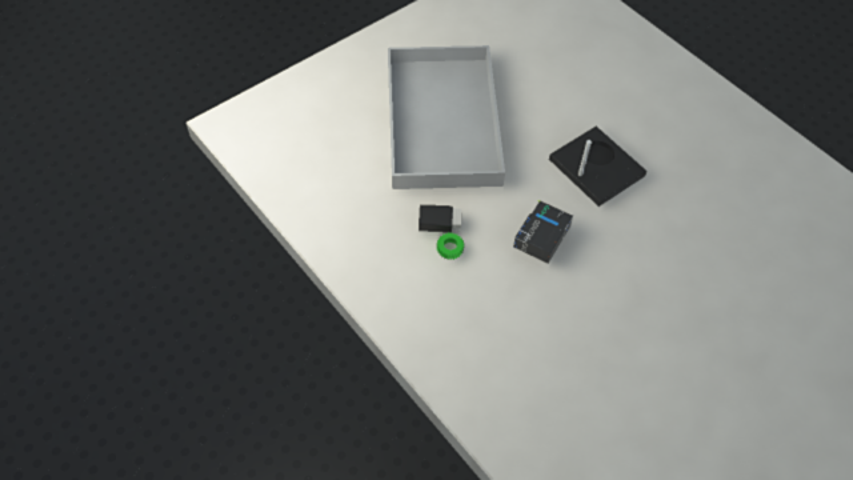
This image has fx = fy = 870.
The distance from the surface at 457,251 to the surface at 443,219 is 3.9 centimeters.
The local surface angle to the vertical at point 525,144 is 90°.
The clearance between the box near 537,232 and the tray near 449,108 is 4.7 centimeters.
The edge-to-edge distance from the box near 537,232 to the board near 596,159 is 4.3 centimeters.
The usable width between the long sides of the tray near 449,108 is 11.6 centimeters.
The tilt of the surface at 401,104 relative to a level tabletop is 0°.
